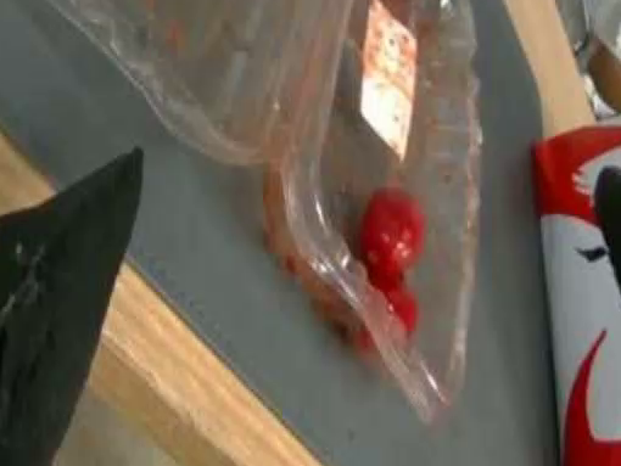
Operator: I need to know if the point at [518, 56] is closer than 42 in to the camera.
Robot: yes
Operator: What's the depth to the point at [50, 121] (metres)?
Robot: 0.133
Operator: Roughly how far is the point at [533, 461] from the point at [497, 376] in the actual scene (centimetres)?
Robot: 5.5
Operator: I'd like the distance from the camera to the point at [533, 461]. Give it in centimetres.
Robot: 35.3
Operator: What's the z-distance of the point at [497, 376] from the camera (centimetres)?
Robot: 33.2
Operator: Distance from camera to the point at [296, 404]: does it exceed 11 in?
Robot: no
